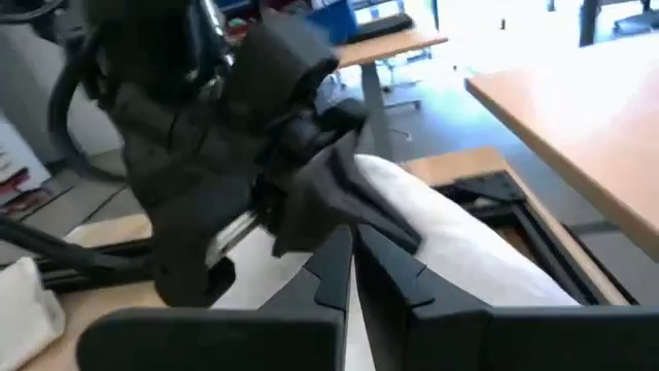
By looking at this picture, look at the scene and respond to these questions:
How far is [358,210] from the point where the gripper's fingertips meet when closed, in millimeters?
67

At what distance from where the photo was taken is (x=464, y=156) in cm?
48.7

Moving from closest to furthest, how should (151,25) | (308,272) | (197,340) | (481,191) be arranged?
1. (197,340)
2. (308,272)
3. (151,25)
4. (481,191)

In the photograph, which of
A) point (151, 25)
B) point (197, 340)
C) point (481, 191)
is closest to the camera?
point (197, 340)

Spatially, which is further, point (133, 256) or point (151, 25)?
point (133, 256)

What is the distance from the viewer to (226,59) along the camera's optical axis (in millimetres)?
189

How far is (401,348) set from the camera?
63 millimetres

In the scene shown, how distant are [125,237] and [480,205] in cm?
53.4

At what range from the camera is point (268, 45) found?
0.154 meters

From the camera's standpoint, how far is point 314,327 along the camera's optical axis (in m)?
0.034

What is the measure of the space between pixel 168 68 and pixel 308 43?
7.3 cm

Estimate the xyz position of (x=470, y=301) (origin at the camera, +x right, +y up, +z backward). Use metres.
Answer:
(0.026, -0.021, -0.062)

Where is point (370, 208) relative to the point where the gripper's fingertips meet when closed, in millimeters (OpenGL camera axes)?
(12, 7, -72)

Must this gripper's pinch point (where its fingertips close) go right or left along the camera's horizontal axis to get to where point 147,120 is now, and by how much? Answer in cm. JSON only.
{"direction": "left", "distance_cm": 10.3}

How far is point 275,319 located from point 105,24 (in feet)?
0.591

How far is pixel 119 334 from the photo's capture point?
34 mm

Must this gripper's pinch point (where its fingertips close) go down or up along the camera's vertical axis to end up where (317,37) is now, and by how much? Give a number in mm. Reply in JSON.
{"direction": "up", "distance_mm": 96}

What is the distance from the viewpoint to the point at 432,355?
0.050 m

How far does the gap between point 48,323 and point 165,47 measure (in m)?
0.373

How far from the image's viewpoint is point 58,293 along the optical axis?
439mm

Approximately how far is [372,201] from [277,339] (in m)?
0.153

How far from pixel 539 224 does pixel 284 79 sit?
28.0cm

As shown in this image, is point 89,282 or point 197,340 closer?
point 197,340

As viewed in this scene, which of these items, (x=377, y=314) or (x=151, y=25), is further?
(x=151, y=25)

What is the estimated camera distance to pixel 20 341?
359 millimetres

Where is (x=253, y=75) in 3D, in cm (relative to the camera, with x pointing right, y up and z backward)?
(-3.5, 5.2, -15.8)

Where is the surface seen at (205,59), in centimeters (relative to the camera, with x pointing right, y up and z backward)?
(-6.7, 6.9, -18.2)
